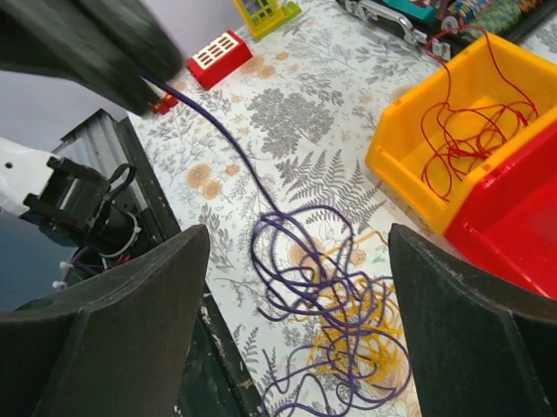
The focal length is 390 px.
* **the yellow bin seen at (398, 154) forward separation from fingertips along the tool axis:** 22 centimeters.
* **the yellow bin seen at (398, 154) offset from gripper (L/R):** Right: 11 centimeters.
